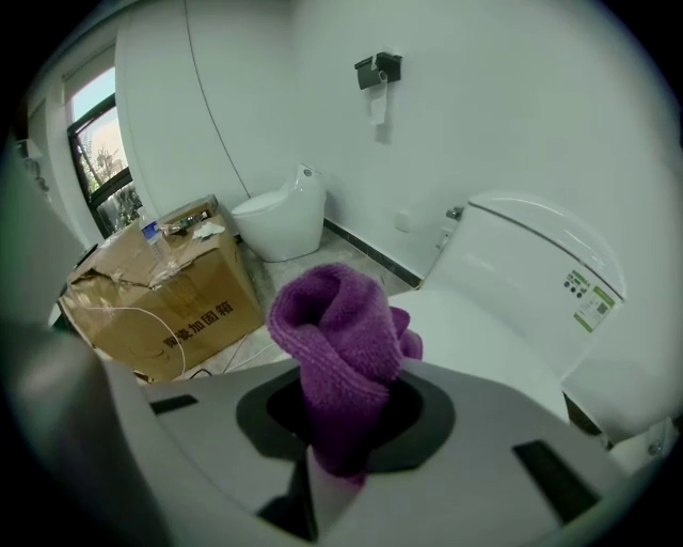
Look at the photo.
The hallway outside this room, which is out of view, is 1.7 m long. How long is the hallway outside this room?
1.7 m
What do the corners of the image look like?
The corners are dark, as the wide-angle lens gives a rounded view.
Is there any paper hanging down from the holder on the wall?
Yes, a strip of white paper is hanging down from the holder.
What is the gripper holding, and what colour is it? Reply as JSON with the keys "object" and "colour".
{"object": "cloth", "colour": "purple"}
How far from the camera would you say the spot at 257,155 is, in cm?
around 116cm
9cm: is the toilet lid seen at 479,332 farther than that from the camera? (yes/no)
yes
